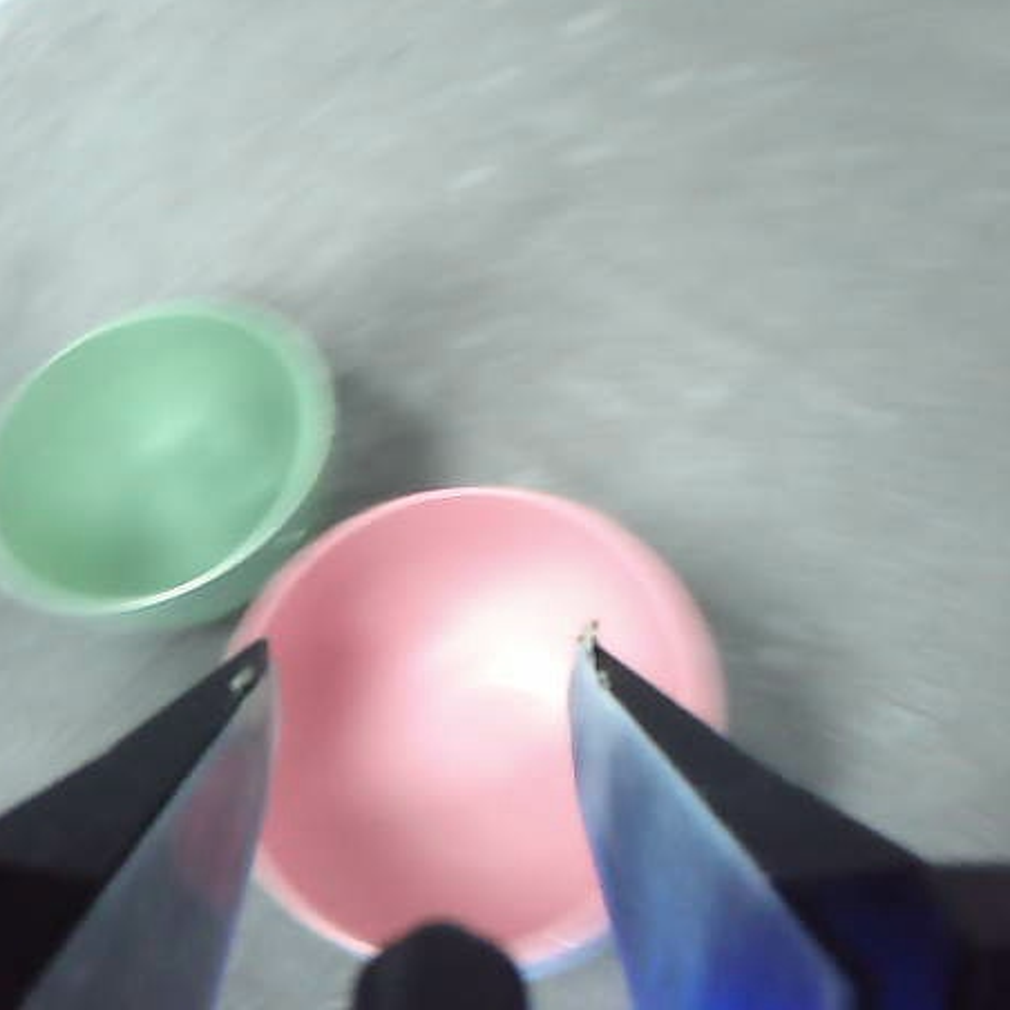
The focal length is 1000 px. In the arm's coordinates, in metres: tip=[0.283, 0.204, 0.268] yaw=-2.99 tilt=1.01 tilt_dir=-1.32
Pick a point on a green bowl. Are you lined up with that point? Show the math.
Green bowl: pixel (146, 479)
Going straight down, the gripper lands at: (513, 936)
Gap right in the picture: about -0.169 m
Gap up in the picture: about 0.220 m
Picture right, in the arm's axes = (cos(yaw), sin(yaw)) = (cos(-2.99), sin(-2.99)) = (-0.989, -0.151)
Picture up, in the arm's axes = (-sin(yaw), cos(yaw)) = (0.151, -0.989)
Move = gap right * picture right + gap up * picture up = -0.169 * (-0.989, -0.151) + 0.220 * (0.151, -0.989) = (0.200, -0.192) m
Target = tip + move = (0.283, 0.204) + (0.200, -0.192) = (0.483, 0.012) m
Distance to move = sqrt(0.200^2 + (-0.192)^2) = 0.277 m
Lined up (within 0.02 m)? 0.277 >= 0.02, so no
